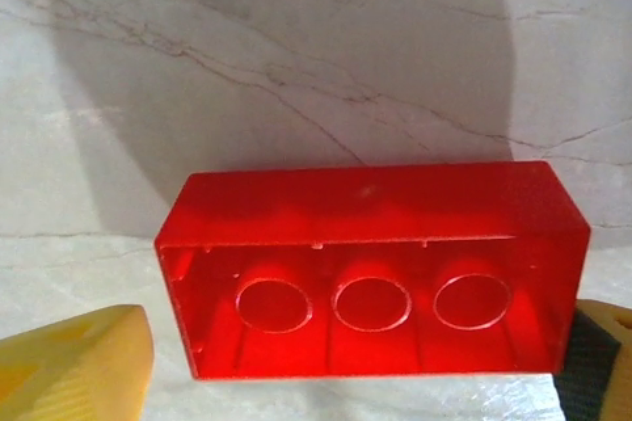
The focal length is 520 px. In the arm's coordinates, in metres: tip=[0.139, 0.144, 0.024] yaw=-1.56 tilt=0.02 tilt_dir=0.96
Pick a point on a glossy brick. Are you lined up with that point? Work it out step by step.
Glossy brick: pixel (374, 268)
Spot straight below the gripper: (350, 331)
Error right in the image ≈ 0.003 m
Error up in the image ≈ 0.018 m
Image right, in the arm's axes = (cos(yaw), sin(yaw)) = (cos(-1.56), sin(-1.56)) = (0.011, -1.000)
Image up, in the arm's axes = (-sin(yaw), cos(yaw)) = (1.000, 0.011)
Move = error right × image right + error up × image up = 0.003 × (0.011, -1.000) + 0.018 × (1.000, 0.011) = (0.018, -0.003) m
Target = tip + move = (0.139, 0.144) + (0.018, -0.003) = (0.157, 0.141) m
Length of the move = √(0.018² + (-0.003)²) = 0.018 m
Lined up (within 0.02 m)? 0.018 < 0.02, so yes
